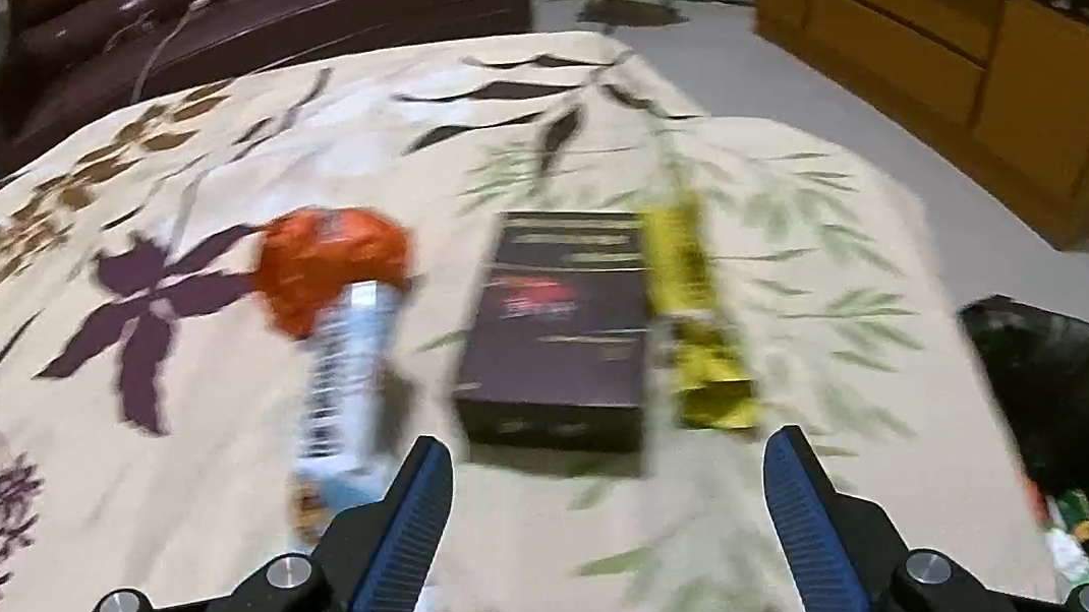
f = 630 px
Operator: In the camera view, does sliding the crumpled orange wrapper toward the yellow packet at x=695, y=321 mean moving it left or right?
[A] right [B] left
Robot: A
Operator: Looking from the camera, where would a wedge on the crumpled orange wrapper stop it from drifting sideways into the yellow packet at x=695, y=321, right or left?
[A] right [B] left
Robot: A
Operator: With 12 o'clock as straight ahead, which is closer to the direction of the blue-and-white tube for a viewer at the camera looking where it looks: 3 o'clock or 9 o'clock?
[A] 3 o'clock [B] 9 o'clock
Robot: B
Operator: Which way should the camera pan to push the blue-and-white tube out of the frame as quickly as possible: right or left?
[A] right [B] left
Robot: A
